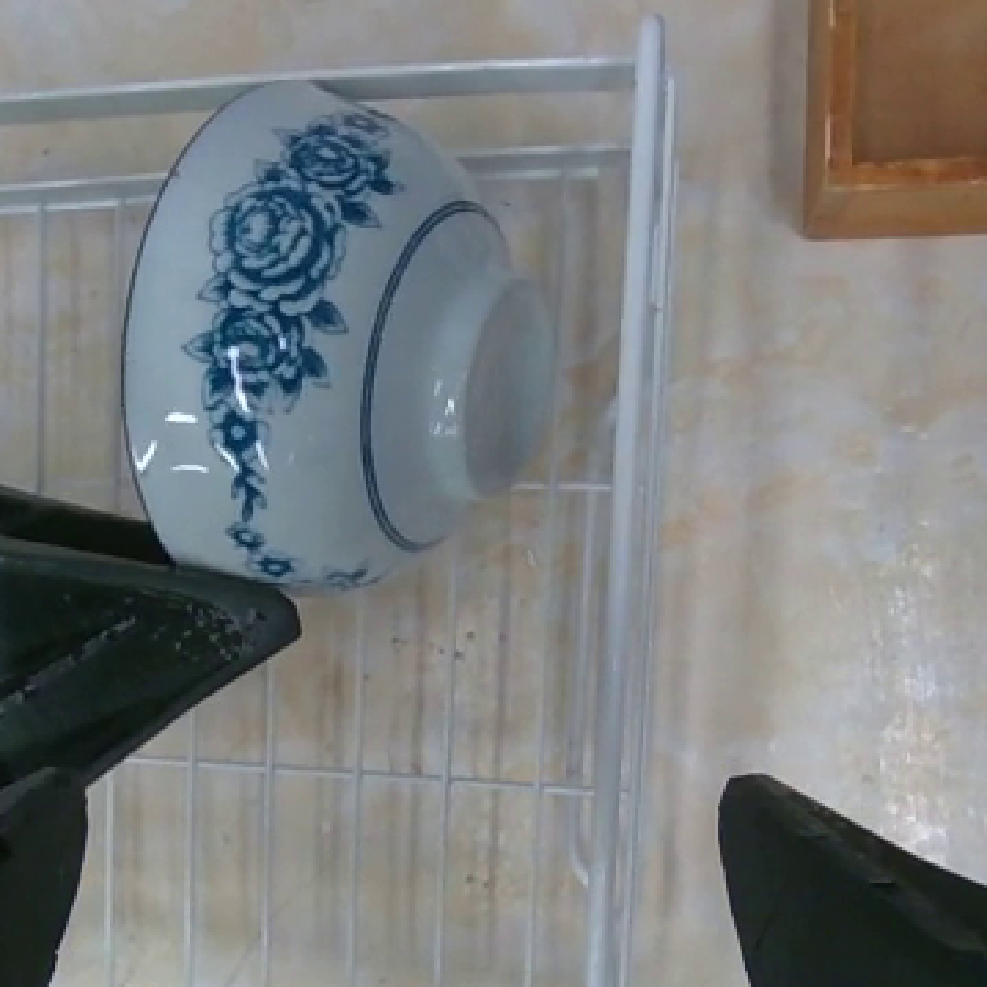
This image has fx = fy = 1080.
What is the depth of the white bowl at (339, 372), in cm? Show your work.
Real size ≈ 9.6 cm
Edges: (286, 587), (394, 118)
Size in pixels = sqrt((394 - 286)^2 + (587 - 118)^2) = 481 px
Distance = focal length * real size / size in pixels = 1080 * 9.6 / 481 = 21.6 cm
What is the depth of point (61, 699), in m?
0.217
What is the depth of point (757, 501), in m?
0.328
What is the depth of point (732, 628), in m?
0.333
